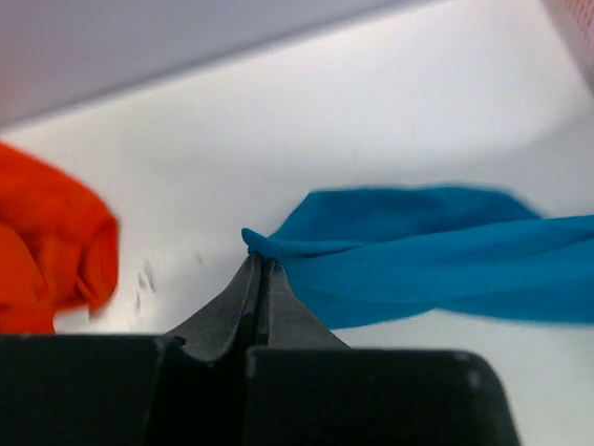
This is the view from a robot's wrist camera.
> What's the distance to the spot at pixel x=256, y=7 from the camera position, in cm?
About 36.4 centimetres.
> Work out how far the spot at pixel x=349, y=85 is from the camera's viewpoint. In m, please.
About 0.462 metres.
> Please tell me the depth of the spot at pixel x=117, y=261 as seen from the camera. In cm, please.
About 36.1 centimetres.
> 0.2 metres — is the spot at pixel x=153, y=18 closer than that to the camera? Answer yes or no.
No.
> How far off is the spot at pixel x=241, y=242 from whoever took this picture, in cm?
About 39.6 centimetres.
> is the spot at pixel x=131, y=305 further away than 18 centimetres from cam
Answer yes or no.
Yes.
